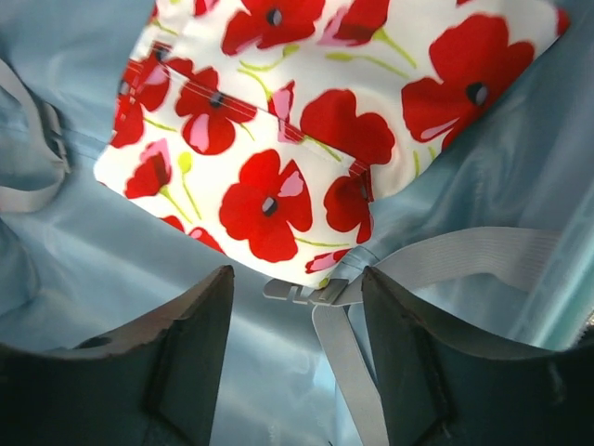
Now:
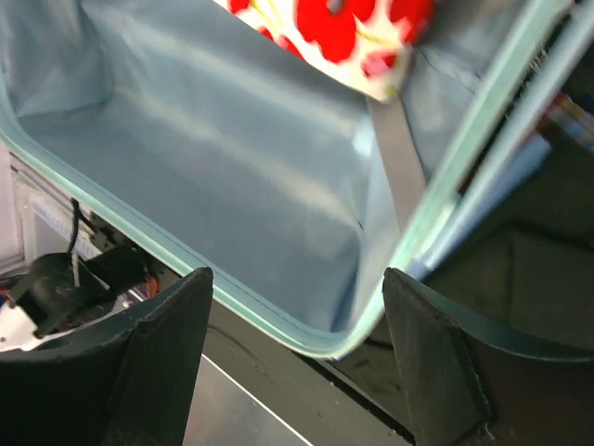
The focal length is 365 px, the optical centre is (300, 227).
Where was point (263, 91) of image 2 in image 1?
hidden
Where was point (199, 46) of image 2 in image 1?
[132, 262]
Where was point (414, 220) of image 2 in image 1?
out of view
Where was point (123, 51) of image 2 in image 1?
[49, 257]
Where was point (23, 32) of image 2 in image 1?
out of view
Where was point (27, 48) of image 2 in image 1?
out of view
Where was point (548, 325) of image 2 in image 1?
out of view
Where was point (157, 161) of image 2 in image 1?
hidden
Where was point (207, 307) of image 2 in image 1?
on the gripper
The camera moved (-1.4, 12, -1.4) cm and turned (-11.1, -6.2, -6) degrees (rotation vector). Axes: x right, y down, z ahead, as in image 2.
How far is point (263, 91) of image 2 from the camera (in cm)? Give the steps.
Same point in image 1: hidden, so can't triangulate
Estimated depth ≈ 30.9 cm
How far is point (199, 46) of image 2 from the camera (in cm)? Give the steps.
Same point in image 1: (132, 262)
Lens distortion: small
Without the rotation = (132, 262) rotated by (11.1, 6.2, 6) degrees = (178, 176)
Parallax in y = 176 - 46 = 130 px
Pixels from centre = 176 - 227 = -51 px
Depth = (focal length * move down - pixels from centre * move ahead) / parallax = (365 * 12 - (-51) * (-1.4)) / 130 = (4380 - 71.4) / 130 = 4308.6 / 130 = 33.1 cm
